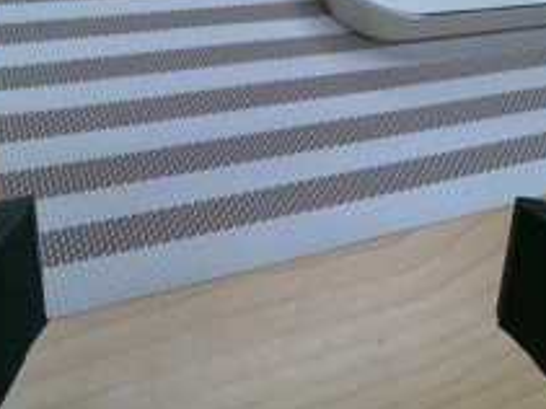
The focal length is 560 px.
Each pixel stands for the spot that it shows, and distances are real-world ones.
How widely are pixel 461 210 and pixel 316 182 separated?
0.051 meters

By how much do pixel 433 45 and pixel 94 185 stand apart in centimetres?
16.1

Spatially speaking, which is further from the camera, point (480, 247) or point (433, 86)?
point (433, 86)

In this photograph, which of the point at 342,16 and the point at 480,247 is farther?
the point at 342,16

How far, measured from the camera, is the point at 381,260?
6.95 inches

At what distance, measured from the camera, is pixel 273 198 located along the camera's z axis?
0.179m

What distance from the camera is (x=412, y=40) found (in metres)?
0.247

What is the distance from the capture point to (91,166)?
169mm

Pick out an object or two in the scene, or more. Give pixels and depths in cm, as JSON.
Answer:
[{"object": "mat", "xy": [296, 104], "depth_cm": 20.6}]

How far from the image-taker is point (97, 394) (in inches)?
5.23

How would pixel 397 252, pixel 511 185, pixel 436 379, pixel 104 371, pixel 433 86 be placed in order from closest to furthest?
pixel 104 371 < pixel 436 379 < pixel 397 252 < pixel 511 185 < pixel 433 86

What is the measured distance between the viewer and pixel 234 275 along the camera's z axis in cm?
16.0

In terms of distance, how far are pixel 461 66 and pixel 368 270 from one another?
11.7 centimetres

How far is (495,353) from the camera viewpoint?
0.551 feet

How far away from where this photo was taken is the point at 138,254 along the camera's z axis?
156mm

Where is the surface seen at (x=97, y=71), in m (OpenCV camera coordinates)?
(-0.062, -0.047, 0.191)

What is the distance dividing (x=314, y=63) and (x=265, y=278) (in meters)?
0.098

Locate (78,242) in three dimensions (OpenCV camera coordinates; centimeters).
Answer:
(-5.4, 1.1, 15.3)
